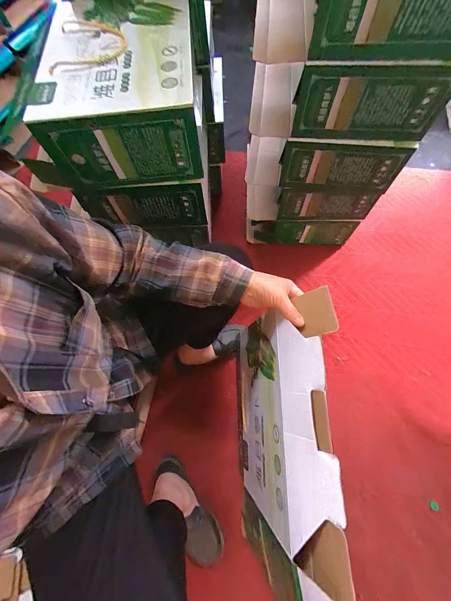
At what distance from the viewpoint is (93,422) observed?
0.359 m

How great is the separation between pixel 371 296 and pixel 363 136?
522 millimetres

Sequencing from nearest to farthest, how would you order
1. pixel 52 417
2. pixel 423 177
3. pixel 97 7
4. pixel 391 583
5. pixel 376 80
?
pixel 52 417 → pixel 376 80 → pixel 97 7 → pixel 391 583 → pixel 423 177

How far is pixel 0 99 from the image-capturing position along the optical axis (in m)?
1.047

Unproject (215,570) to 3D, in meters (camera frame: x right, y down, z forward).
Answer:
(-0.025, 0.646, 0.627)

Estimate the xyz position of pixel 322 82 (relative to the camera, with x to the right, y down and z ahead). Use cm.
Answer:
(17.5, -39.7, 45.3)

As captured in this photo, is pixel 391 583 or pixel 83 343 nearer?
pixel 83 343

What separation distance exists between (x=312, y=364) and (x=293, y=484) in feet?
0.563

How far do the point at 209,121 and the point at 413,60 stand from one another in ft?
1.767

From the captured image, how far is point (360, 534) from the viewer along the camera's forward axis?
2.192ft

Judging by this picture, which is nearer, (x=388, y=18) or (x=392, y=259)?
(x=388, y=18)

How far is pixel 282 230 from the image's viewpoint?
2.865 feet

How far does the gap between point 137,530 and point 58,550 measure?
110 millimetres

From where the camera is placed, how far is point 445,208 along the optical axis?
977mm

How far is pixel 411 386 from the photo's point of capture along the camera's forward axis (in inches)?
30.31

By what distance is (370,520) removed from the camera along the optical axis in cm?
68.0

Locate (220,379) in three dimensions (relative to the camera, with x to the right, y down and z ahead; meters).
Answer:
(-0.015, 0.240, 0.783)

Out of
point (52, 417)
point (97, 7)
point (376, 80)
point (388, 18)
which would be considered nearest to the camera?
point (52, 417)

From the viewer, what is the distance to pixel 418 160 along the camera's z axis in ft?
3.721

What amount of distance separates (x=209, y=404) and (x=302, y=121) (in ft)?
2.483

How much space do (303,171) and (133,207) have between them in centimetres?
42.0

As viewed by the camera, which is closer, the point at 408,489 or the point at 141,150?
the point at 141,150

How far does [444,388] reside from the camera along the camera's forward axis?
0.771m
